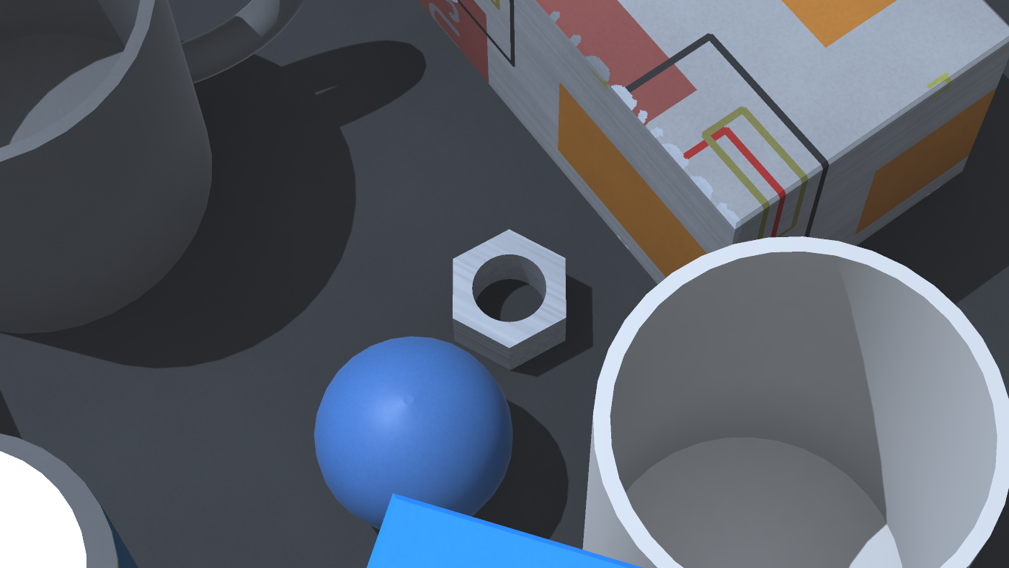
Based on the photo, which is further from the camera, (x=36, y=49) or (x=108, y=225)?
(x=36, y=49)

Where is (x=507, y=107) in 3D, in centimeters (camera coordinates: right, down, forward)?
(0.1, -4.3, 50.3)

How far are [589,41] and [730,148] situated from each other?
0.126 feet

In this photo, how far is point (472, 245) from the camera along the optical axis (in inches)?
19.18

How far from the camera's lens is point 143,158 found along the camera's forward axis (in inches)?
17.35

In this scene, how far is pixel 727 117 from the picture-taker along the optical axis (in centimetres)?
42.8

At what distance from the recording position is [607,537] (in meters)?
0.372

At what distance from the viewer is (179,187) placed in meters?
0.467

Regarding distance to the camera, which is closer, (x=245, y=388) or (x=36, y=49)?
(x=245, y=388)

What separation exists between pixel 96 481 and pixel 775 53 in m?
0.178

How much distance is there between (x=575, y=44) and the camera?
17.18 inches

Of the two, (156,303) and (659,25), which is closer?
(659,25)

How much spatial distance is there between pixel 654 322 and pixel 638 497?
9.0 centimetres

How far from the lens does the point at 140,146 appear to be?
1.432ft

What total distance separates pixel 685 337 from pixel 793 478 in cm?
7.5

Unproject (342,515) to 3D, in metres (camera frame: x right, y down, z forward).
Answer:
(-0.036, 0.052, 0.460)

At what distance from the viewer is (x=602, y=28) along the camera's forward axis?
43.7 centimetres
